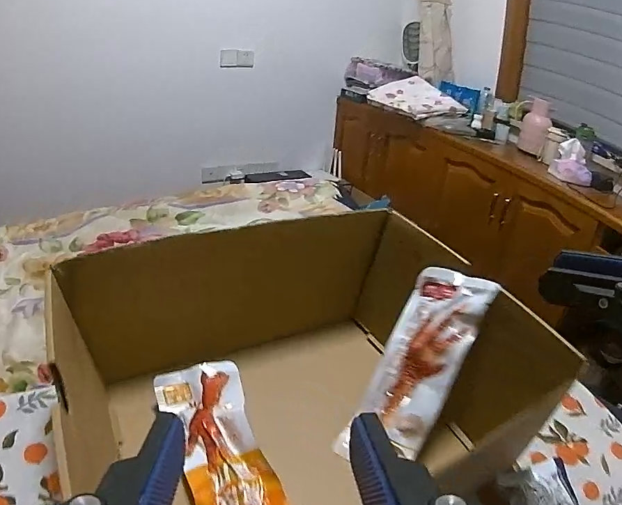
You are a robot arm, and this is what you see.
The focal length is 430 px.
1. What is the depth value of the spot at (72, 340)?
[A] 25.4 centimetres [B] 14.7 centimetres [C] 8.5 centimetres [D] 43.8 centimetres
[A]
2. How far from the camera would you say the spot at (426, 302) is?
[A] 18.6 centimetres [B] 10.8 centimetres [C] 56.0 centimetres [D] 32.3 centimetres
[D]
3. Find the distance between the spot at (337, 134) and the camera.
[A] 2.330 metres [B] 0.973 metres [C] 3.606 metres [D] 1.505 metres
[A]
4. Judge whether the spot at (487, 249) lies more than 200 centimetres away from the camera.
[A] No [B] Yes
[A]
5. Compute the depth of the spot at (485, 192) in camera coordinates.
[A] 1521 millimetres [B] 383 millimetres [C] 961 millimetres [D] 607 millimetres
[A]
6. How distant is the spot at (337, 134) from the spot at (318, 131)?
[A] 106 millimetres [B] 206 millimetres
[A]
